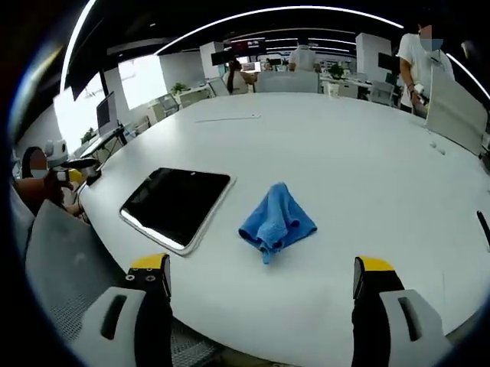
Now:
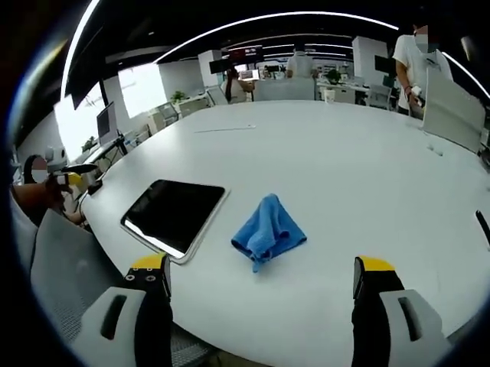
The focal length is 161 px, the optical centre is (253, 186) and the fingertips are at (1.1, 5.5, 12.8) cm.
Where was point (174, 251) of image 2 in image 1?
[176, 244]
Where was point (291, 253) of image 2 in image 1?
[301, 244]
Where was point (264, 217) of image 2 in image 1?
[274, 205]
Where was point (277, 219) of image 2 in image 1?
[287, 208]
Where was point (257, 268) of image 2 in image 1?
[268, 259]
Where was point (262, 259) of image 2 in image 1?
[274, 249]
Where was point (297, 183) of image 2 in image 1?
[304, 172]
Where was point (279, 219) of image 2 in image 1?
[289, 208]
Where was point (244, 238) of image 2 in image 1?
[253, 227]
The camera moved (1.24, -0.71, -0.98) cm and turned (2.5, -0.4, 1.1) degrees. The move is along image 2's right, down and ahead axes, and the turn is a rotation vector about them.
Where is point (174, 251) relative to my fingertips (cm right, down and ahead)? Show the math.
Match in image 1: (176, 244)
Lens distortion: too large to triangulate
Estimated depth ≈ 19.6 cm
Right of the camera ≈ -11.2 cm
Down from the camera ≈ 9.4 cm
From the fingertips = (right, down, depth) - fingertips = (-11.2, 9.4, 19.6) - (1.1, 5.5, 12.8) = (-12.3, 3.9, 6.8) cm
Between the fingers? no
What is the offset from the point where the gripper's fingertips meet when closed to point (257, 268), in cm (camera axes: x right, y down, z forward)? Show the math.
Match in image 1: (268, 259)
Lens distortion: too large to triangulate
Estimated depth ≈ 15.3 cm
Right of the camera ≈ 0.4 cm
Down from the camera ≈ 8.6 cm
From the fingertips = (right, down, depth) - fingertips = (0.4, 8.6, 15.3) - (1.1, 5.5, 12.8) = (-0.7, 3.1, 2.5) cm
Between the fingers? no
